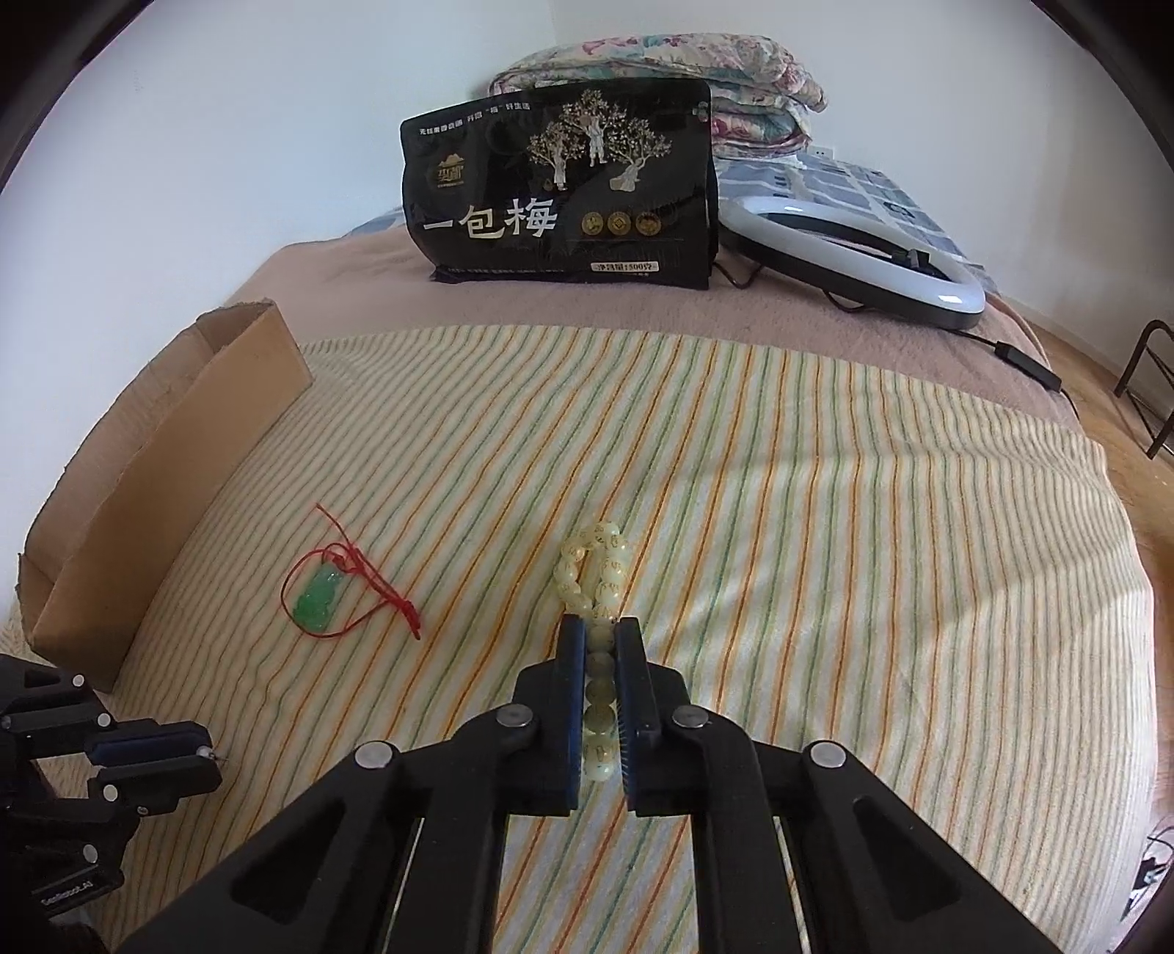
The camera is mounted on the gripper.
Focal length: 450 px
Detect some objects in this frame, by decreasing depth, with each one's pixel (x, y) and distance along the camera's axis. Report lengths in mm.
1. black snack bag: [612, 180], 235 mm
2. white ring light: [870, 293], 233 mm
3. green jade pendant: [313, 610], 150 mm

